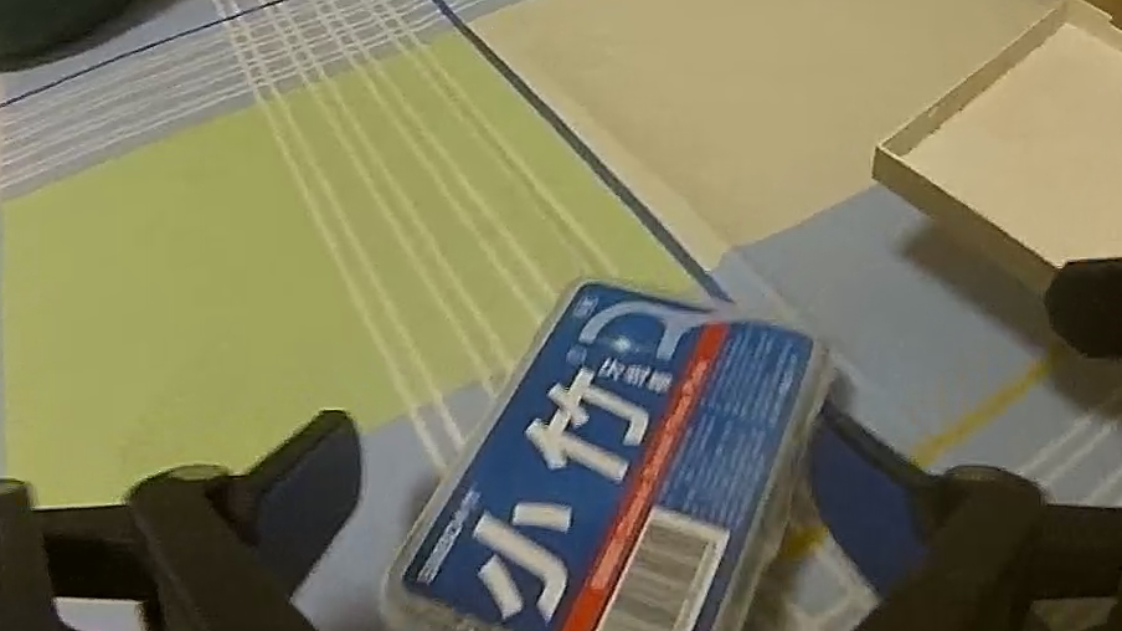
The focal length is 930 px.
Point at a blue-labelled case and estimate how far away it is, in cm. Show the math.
Location: (611, 480)
Opposite edges: (486, 431), (773, 538)
Span in the image = √((773 − 486)² + (538 − 431)²) = 306 px
True span ≈ 5.1 cm
Depth = focal length × true span ÷ span in the image = 930 × 5.1 ÷ 306 = 15.5 cm
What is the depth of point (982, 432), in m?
0.174
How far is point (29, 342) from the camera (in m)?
0.214
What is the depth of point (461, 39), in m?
0.308
